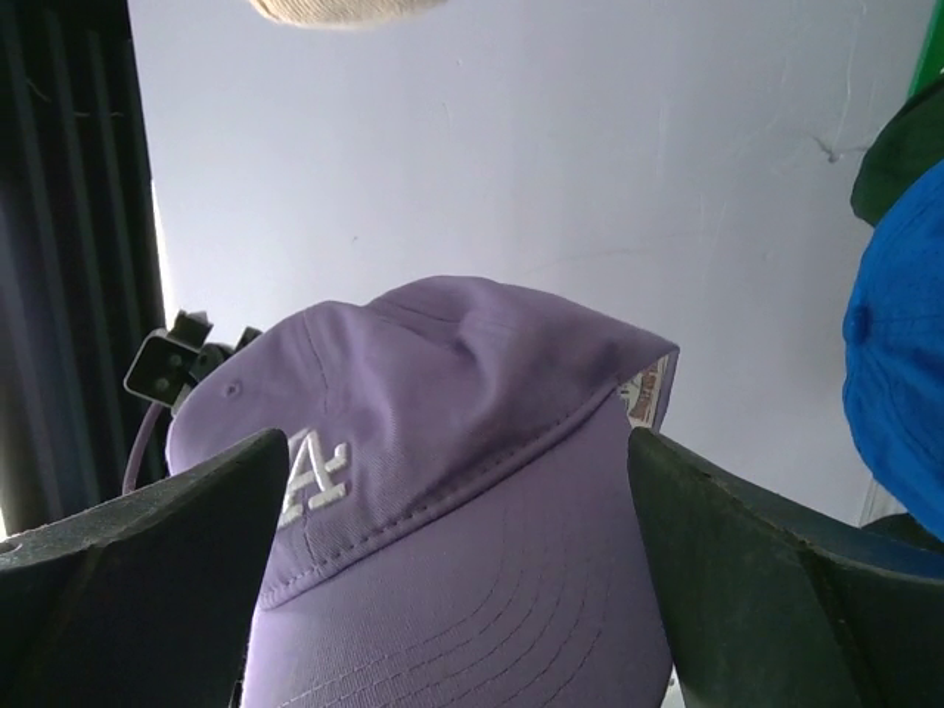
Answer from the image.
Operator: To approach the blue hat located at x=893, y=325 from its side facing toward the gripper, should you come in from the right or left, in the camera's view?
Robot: left
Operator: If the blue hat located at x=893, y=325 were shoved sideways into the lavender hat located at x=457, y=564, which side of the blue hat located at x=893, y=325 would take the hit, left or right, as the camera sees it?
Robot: left
